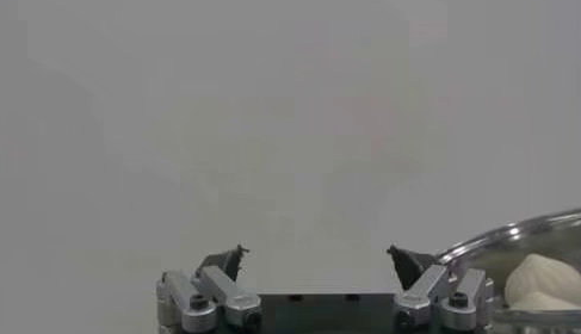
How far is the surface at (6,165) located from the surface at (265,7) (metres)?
0.47
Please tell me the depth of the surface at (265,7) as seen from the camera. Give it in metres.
0.61
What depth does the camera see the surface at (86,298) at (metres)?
0.61
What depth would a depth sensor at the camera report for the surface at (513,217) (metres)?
0.61
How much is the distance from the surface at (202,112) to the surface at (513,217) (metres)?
0.52
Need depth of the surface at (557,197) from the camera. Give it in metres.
0.61
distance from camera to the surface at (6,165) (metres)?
0.60
